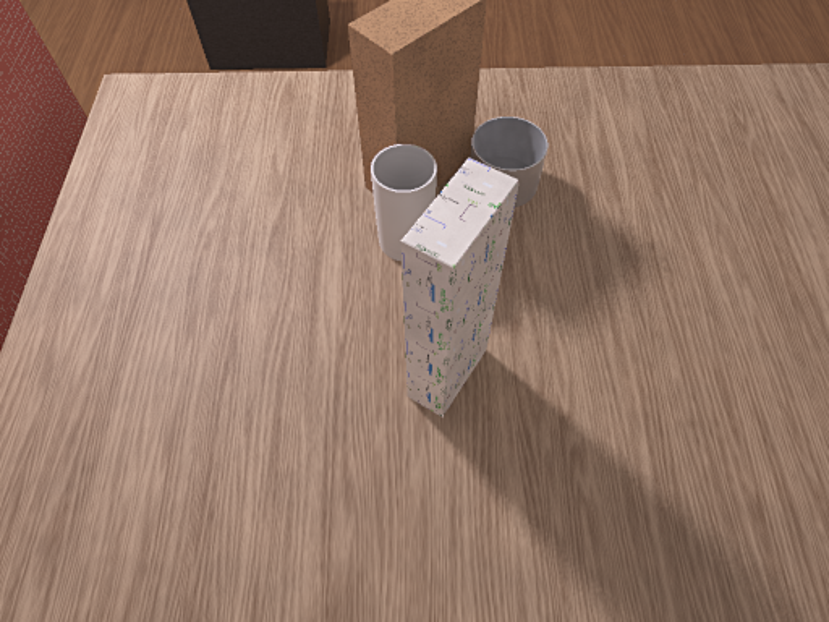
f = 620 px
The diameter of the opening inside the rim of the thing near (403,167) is 6 centimetres.
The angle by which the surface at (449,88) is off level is 90°.
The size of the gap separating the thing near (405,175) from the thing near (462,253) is 10 centimetres.
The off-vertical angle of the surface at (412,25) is 90°.
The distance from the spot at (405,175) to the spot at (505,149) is 17 centimetres.
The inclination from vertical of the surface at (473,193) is 90°.
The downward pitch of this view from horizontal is 59°.
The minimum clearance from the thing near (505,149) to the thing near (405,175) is 7 centimetres.
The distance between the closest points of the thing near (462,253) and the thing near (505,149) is 18 centimetres.
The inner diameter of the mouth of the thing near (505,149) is 8 centimetres.
